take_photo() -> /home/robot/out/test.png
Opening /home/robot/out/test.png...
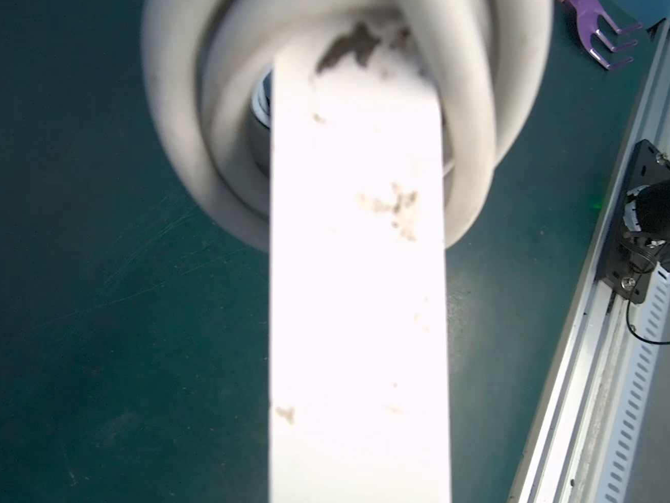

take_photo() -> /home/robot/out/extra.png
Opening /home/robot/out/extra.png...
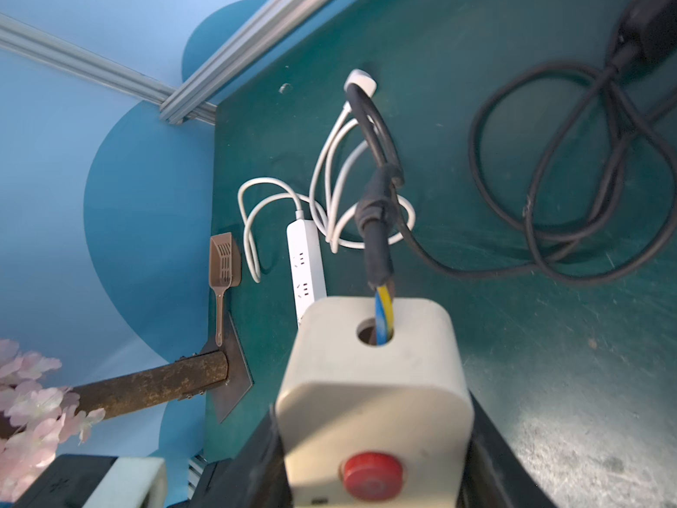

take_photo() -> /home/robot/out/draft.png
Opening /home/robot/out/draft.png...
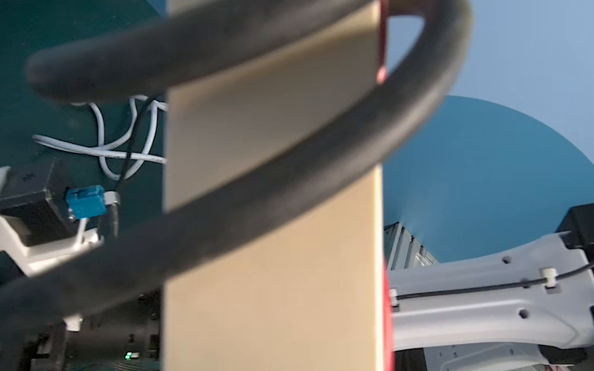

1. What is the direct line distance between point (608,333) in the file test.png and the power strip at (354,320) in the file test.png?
roughly 437 mm
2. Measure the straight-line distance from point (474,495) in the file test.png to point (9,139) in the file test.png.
roughly 434 mm
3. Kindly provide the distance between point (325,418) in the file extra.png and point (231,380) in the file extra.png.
roughly 578 mm
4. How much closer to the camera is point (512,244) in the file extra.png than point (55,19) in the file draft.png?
256 mm
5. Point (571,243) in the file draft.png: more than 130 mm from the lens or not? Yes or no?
yes
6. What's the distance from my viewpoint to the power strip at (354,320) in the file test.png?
roughly 52 mm
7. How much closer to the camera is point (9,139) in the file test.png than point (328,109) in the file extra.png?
185 mm
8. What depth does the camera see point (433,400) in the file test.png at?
roughly 51 mm
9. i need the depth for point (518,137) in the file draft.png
roughly 615 mm
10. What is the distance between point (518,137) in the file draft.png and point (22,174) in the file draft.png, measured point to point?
roughly 657 mm
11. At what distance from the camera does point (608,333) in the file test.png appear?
roughly 354 mm
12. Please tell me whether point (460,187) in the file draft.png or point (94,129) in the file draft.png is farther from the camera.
point (460,187) in the file draft.png
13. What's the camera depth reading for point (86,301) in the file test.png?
roughly 243 mm
